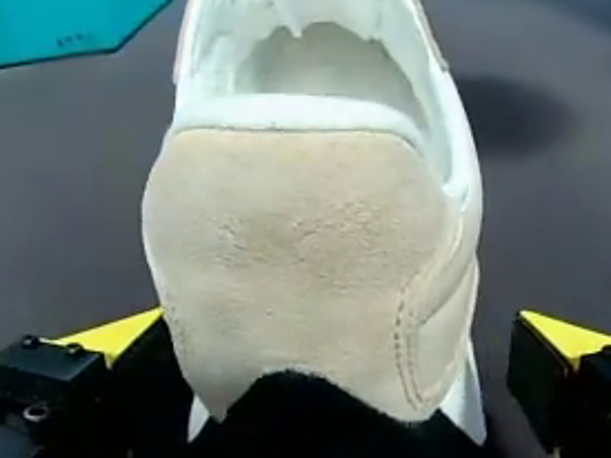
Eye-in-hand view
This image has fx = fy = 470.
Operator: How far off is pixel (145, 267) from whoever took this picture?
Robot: About 20.8 cm
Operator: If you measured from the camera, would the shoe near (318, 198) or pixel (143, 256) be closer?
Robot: The shoe near (318, 198)
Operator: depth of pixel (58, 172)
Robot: About 27.0 cm
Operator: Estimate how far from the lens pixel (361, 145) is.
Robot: About 6.2 cm
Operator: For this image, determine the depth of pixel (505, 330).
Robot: About 16.2 cm
